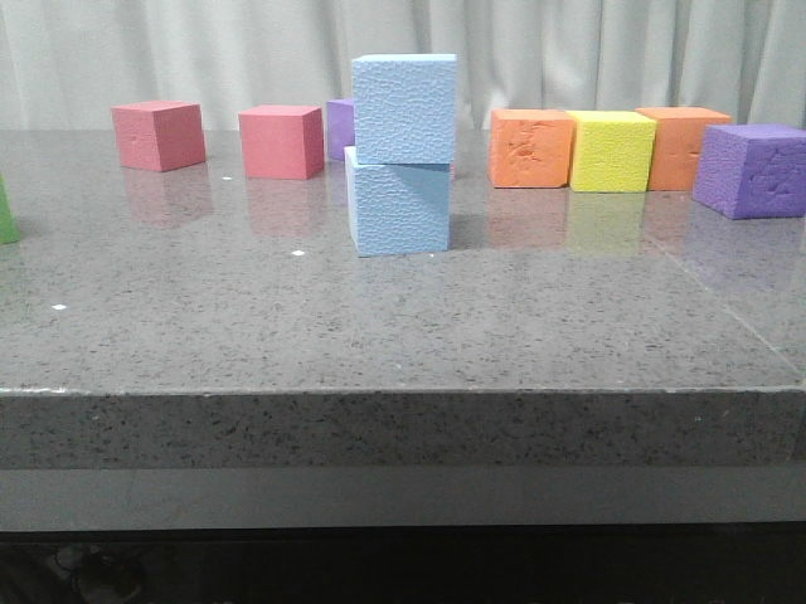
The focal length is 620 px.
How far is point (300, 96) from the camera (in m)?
0.83
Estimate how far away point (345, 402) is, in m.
0.26
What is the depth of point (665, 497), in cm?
30.1
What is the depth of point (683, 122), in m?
0.51
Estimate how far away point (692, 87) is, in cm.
81.3
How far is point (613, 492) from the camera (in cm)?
29.9
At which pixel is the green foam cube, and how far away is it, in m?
(9, 232), 0.417 m
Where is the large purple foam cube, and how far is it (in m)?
(746, 170), 0.443 m
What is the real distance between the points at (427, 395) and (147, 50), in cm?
75.6
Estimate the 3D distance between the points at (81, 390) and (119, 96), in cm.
69.0
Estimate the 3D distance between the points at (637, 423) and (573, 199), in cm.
30.8
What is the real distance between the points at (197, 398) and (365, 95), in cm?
19.9
